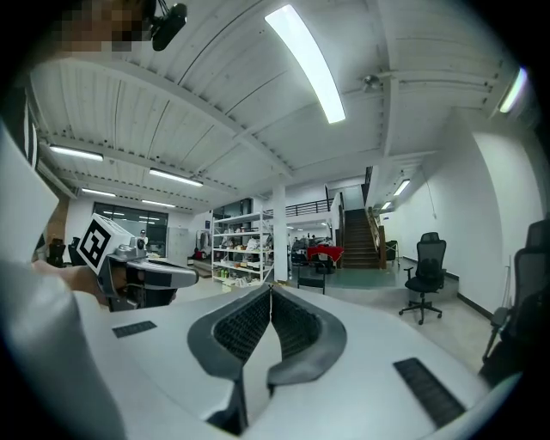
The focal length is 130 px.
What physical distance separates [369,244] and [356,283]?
268.2 centimetres

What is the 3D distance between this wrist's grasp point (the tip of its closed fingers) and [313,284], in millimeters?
2382

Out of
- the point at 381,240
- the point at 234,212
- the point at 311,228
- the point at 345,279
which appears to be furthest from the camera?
the point at 311,228

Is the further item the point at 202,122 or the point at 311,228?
the point at 311,228

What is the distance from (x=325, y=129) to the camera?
1667 millimetres

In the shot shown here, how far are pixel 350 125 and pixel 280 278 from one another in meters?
3.191

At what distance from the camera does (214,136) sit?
5.807 feet

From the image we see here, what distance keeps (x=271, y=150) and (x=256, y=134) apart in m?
0.487

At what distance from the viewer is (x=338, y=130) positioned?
164.3cm

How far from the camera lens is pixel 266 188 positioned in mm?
3430

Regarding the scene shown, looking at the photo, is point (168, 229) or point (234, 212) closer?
point (168, 229)

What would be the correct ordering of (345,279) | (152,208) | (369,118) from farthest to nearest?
(152,208) → (345,279) → (369,118)

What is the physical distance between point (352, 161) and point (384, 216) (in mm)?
4200

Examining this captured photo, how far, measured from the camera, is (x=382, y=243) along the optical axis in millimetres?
3100

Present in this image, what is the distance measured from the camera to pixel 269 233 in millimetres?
2993

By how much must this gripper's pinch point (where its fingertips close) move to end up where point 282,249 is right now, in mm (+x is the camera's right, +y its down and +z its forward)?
(269, 567, 2803)

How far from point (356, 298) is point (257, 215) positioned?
2.626 meters

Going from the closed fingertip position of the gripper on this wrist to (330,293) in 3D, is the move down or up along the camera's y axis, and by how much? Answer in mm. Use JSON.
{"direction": "down", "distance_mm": 1362}

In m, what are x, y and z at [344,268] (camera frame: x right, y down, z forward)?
(2.381, 1.496, 3.750)

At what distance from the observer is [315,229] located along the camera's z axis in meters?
9.518

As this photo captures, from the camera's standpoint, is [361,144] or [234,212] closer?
[361,144]

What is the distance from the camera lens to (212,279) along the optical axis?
3600 mm

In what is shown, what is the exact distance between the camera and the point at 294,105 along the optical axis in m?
1.295

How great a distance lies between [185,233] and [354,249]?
738.9 centimetres

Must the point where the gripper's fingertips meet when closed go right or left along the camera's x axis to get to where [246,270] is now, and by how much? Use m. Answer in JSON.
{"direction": "left", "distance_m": 0.546}

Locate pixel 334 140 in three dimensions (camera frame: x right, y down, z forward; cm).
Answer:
(110.4, -141.9, 188.6)

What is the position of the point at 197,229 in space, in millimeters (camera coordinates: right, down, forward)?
(-3801, 379, 6174)
